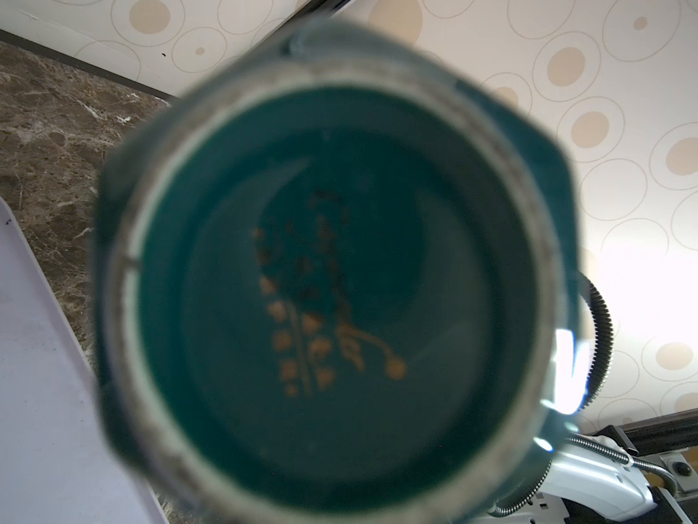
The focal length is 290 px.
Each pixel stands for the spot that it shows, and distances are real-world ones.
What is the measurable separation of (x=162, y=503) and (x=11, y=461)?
0.428 ft

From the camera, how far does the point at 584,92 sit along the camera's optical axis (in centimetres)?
54.3

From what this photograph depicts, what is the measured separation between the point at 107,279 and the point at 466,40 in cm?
68.1

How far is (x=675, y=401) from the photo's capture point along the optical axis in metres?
0.625

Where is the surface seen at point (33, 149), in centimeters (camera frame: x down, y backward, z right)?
(-11.2, -29.4, -33.6)

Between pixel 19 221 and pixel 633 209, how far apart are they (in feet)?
2.919

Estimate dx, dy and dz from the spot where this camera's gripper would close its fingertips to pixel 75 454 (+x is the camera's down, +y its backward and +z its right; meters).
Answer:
(0.098, -0.137, -0.222)

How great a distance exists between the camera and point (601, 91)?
539mm

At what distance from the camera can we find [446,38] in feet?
1.837

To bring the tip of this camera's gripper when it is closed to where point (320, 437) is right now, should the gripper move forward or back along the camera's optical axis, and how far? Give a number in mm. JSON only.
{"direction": "back", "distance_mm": 21}

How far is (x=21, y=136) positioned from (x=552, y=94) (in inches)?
30.48

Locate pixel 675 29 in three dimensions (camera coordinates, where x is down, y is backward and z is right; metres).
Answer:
(-0.353, -0.505, 0.528)

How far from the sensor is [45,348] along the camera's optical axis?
0.784 feet

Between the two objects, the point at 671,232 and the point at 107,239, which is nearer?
the point at 107,239

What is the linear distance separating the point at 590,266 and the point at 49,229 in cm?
83.9

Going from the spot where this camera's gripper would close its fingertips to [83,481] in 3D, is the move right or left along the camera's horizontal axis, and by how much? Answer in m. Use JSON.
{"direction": "left", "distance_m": 0.214}

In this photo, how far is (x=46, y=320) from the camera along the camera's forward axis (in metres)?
0.247

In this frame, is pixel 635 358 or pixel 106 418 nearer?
pixel 106 418

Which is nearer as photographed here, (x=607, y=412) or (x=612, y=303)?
(x=612, y=303)

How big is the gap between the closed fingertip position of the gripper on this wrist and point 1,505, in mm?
272

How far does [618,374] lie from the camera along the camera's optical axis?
0.633 m

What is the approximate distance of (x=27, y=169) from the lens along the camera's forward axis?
282mm

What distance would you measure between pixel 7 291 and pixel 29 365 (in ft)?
0.203

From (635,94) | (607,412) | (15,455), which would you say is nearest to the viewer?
(15,455)

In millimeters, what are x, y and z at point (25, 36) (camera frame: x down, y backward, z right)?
(-264, -347, -406)

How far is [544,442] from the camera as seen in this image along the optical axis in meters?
0.079

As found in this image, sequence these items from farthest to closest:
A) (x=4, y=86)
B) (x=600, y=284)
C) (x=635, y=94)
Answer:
(x=600, y=284)
(x=635, y=94)
(x=4, y=86)
